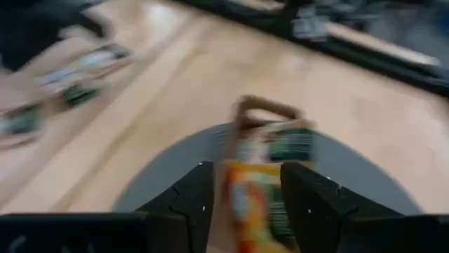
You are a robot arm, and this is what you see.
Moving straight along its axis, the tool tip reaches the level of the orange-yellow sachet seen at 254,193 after 6.8 centimeters.
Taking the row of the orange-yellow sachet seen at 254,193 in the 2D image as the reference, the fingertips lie above it.
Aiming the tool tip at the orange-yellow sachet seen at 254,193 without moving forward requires 1.4 centimeters right and 6.7 centimeters down.
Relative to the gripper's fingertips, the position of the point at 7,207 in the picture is lower.
